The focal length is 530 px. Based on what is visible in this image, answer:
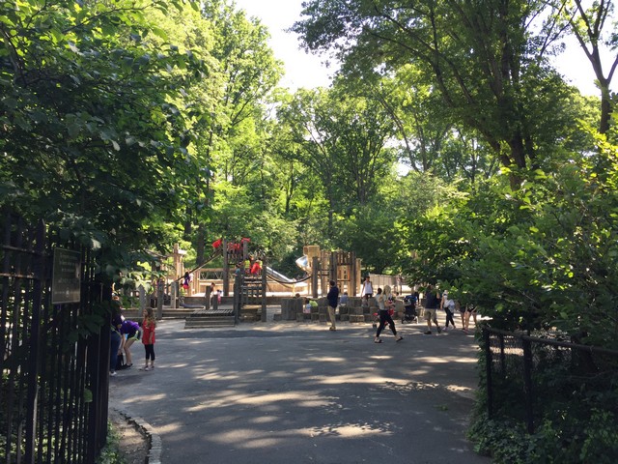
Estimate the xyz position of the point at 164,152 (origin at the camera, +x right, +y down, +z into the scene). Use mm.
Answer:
(-1291, -712, 4777)

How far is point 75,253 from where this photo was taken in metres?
4.56

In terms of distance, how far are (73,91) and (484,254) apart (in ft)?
15.4

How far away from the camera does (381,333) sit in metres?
18.1

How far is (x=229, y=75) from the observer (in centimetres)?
4188

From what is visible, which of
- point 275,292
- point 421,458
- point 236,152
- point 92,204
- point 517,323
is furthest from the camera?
point 236,152

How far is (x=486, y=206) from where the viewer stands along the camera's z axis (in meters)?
9.20

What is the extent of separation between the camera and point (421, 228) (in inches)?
364

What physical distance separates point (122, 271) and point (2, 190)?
1157 mm

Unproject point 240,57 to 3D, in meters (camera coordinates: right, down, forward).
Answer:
(-5.44, -13.92, 42.69)

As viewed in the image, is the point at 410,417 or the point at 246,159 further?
the point at 246,159

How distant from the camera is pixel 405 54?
17812 millimetres

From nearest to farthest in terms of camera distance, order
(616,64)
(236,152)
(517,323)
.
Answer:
1. (517,323)
2. (616,64)
3. (236,152)

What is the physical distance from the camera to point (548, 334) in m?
6.63

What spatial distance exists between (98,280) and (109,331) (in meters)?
1.07

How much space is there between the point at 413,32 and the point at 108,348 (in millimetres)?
14403

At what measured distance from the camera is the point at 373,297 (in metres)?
23.7

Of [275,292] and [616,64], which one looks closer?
[616,64]

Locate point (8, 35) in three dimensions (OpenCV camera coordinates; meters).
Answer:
(-2.43, -1.59, 4.31)

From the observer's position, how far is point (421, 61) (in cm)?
1783

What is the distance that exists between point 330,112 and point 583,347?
41.9 metres

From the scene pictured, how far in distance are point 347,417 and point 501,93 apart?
1044 centimetres

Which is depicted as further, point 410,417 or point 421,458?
point 410,417
